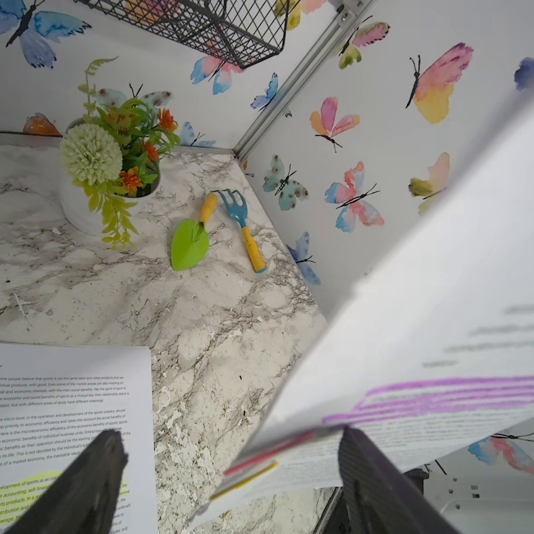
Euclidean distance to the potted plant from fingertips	34.0 cm
